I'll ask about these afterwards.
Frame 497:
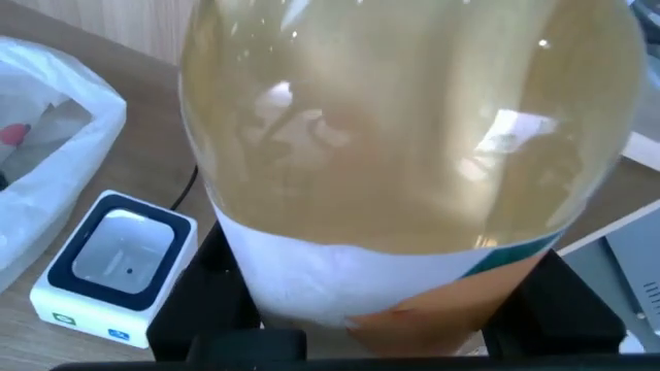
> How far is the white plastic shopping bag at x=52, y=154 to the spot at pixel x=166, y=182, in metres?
around 0.125 meters
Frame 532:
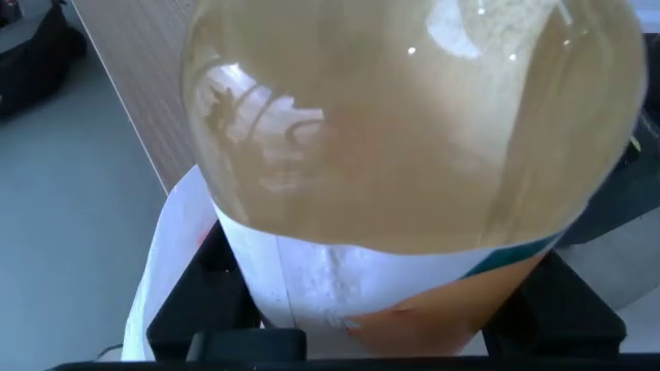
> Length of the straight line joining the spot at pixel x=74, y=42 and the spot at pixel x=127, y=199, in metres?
around 0.845 meters
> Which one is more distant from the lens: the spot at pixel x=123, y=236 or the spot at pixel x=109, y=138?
the spot at pixel x=109, y=138
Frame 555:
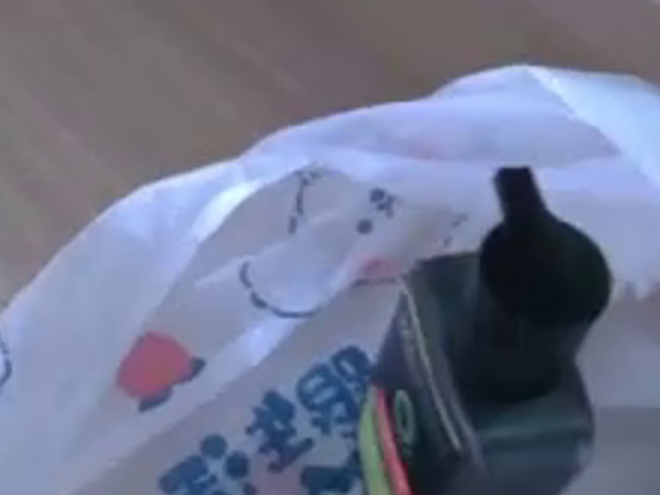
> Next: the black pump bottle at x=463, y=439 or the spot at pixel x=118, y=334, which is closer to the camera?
the black pump bottle at x=463, y=439
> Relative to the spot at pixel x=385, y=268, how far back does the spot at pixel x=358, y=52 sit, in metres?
around 0.121 meters
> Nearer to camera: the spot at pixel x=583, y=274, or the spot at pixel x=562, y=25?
the spot at pixel x=583, y=274
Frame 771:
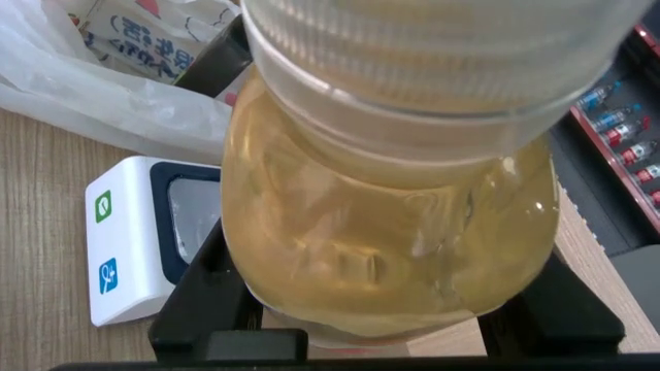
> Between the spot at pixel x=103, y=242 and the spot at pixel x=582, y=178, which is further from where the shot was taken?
the spot at pixel x=582, y=178
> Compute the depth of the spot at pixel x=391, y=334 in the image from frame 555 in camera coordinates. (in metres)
around 0.287 meters
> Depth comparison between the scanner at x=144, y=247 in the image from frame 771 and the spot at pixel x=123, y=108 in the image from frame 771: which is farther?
the spot at pixel x=123, y=108 in the image from frame 771
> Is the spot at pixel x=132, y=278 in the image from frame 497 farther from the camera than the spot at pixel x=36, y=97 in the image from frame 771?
yes
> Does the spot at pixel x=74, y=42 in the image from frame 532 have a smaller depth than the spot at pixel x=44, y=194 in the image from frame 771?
no
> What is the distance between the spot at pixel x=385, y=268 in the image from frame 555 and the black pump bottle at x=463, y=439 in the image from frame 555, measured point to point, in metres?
around 0.102 meters
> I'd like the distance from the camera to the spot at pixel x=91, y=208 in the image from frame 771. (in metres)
around 0.220 meters
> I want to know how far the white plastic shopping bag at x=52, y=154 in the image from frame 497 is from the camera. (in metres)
around 0.308 meters
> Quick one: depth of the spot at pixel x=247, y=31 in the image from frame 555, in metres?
around 0.458 meters
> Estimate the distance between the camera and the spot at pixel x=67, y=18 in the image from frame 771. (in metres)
around 0.206 meters
